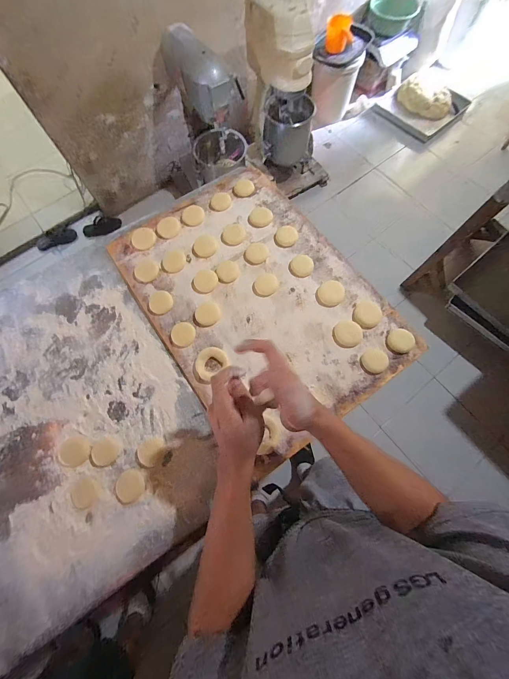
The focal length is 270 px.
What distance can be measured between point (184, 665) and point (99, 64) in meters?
1.934

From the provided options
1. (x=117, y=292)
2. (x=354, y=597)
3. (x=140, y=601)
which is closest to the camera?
(x=354, y=597)

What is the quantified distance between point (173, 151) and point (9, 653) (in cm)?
204.1

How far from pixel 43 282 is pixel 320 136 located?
2.010 metres

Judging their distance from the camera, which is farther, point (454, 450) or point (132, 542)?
point (454, 450)

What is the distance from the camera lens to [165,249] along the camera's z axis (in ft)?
2.059

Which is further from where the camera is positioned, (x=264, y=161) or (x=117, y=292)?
(x=264, y=161)

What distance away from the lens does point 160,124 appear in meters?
1.533

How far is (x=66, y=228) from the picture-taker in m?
1.723

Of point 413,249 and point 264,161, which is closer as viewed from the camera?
point 413,249

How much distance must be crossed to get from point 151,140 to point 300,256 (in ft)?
5.022

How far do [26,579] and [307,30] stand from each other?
71.15 inches

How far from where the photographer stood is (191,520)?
47.4 centimetres

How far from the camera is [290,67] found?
1.161 m

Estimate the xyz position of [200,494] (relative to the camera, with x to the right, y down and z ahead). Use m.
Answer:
(-0.096, 0.275, 0.489)

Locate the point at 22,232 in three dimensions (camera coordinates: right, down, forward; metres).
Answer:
(-1.465, -0.673, 1.737)

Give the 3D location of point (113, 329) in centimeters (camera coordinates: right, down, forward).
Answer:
(-30.1, -2.1, 58.8)

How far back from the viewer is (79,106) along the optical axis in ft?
4.259

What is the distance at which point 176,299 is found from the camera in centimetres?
59.3

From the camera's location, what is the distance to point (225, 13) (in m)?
1.399

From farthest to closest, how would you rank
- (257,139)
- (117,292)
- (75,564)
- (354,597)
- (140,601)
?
(257,139), (140,601), (117,292), (75,564), (354,597)

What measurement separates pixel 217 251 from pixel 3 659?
2.499 ft

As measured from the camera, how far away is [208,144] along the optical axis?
1513mm
